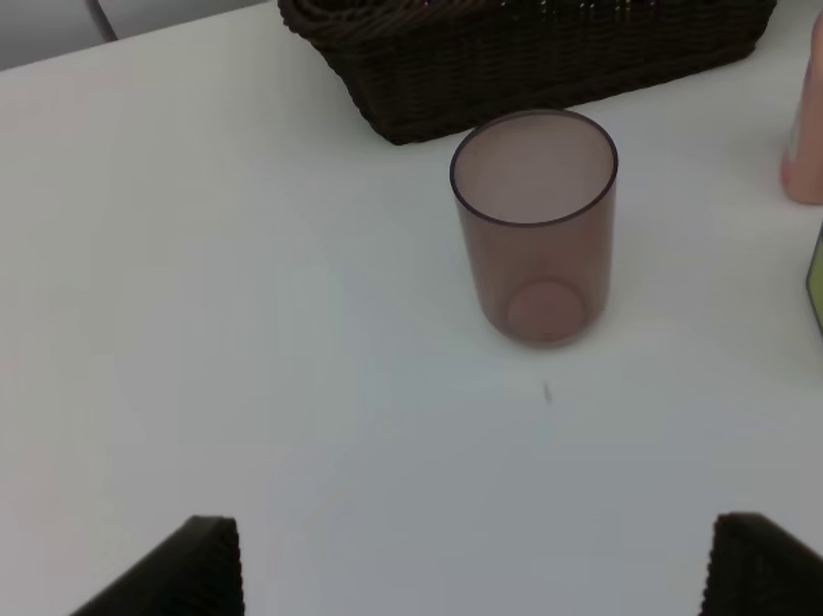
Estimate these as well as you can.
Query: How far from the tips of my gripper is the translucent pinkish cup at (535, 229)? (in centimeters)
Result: ~21.5 cm
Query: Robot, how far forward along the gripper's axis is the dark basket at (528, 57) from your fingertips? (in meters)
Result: ~0.377 m
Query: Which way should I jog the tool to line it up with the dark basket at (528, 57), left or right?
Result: Right
